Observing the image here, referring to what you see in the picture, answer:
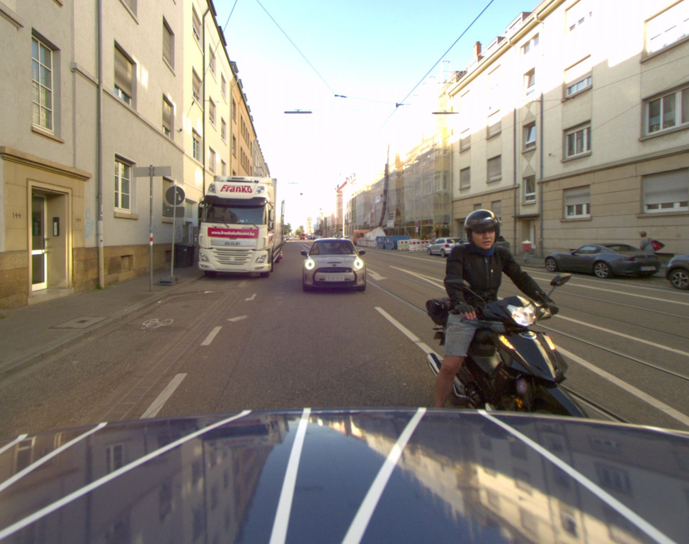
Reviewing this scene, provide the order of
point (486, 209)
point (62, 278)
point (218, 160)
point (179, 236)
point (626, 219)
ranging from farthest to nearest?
1. point (486, 209)
2. point (218, 160)
3. point (626, 219)
4. point (179, 236)
5. point (62, 278)

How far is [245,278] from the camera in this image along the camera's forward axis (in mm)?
12773

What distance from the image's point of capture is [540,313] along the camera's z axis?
8.42ft

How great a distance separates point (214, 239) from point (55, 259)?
14.7ft

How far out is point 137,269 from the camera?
1075 centimetres

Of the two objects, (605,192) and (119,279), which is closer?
(119,279)

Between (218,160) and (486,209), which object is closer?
(218,160)

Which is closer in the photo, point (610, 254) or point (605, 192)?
point (610, 254)

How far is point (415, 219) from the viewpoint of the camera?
119ft

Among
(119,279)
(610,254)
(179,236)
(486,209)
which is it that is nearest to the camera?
(119,279)

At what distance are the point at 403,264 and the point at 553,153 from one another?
10742 millimetres

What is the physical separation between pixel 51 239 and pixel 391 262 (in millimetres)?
16319

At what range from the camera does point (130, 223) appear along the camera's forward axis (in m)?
10.2

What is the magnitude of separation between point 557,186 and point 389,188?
26381 millimetres

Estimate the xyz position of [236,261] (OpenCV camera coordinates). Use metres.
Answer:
(-3.69, -0.35, 11.12)

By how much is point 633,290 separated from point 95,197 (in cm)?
1596

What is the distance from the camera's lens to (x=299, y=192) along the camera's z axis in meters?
32.8

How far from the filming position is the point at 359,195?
6501cm

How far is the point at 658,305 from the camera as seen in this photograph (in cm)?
881

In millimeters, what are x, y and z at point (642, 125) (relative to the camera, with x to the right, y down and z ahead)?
(12434, -6281, 15344)

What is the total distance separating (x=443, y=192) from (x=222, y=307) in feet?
90.4

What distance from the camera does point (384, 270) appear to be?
15.8 m

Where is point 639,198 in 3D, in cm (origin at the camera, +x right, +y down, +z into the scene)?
(1239, -321, 1578)
